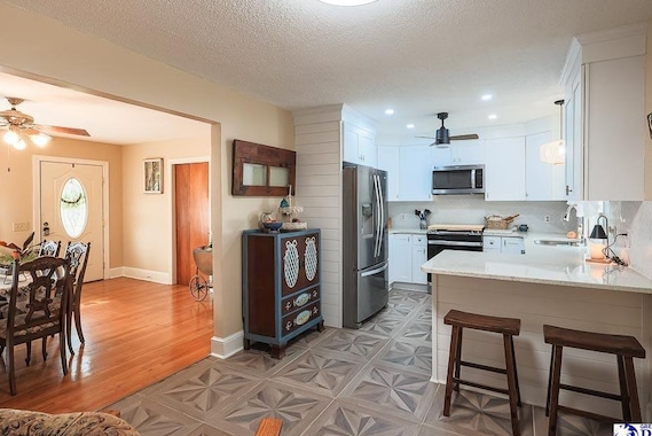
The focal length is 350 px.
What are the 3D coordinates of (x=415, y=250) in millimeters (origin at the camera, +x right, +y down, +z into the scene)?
(1417, 513, 5456)

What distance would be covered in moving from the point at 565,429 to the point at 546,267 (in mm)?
989

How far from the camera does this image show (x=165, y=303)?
4958 millimetres

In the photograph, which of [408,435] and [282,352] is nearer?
[408,435]

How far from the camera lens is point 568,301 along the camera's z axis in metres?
2.25

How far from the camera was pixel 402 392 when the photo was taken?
8.43 feet

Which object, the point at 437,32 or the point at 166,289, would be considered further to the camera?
the point at 166,289

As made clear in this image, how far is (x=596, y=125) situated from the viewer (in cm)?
212

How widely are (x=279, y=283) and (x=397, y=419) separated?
1.47 m

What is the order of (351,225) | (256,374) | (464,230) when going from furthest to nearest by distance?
(464,230) → (351,225) → (256,374)

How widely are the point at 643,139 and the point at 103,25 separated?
331 centimetres

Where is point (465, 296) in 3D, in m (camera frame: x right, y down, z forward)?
(1.05, 0.59, 2.58)

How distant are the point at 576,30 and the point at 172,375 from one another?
3.82 m

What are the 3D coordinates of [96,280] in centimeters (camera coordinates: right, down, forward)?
(-396, 108, 617)

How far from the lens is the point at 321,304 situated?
3.98m

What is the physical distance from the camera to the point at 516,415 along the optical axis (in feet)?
6.76

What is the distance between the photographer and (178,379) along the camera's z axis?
2.85m

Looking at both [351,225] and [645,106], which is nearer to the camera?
[645,106]

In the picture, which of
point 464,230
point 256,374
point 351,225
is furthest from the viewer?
point 464,230

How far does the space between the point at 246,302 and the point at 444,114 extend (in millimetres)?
3056

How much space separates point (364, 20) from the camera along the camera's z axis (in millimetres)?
1989

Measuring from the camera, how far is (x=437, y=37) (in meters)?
2.19

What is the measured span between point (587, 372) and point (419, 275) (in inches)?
126
